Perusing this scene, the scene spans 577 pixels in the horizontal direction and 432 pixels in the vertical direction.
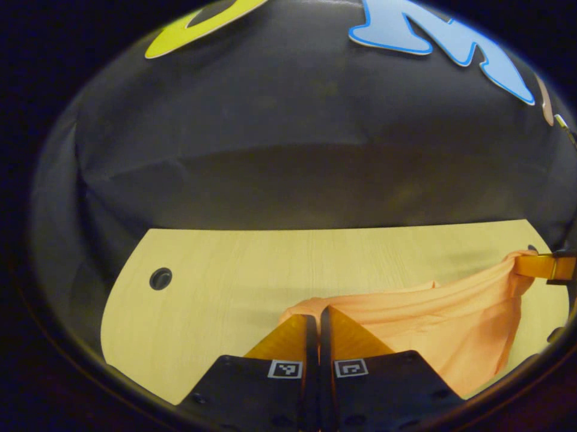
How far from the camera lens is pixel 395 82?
176mm

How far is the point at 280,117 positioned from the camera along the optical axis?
24.2cm

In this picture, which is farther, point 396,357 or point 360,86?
point 360,86

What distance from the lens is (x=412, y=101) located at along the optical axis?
0.188 meters

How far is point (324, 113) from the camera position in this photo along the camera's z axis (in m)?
0.234

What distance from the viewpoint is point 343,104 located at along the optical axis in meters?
0.221

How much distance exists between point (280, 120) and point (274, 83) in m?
0.067

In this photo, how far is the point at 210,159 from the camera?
29.2 centimetres

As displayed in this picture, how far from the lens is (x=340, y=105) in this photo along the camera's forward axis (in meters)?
0.224

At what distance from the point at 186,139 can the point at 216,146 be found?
6.3cm

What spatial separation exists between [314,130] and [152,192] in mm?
354

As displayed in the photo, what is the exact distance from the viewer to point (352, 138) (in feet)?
0.837

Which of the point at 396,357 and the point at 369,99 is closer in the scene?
the point at 396,357

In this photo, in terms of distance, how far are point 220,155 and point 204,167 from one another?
0.041 meters

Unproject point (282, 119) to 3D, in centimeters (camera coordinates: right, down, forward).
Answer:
(-1.3, -15.6, 24.4)

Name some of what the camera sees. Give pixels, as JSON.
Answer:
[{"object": "peach-orange shirt", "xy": [442, 323]}, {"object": "pale wooden table", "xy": [232, 282]}, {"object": "black booth wall", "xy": [316, 149]}]

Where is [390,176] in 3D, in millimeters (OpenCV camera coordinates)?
(171, -78, 287)
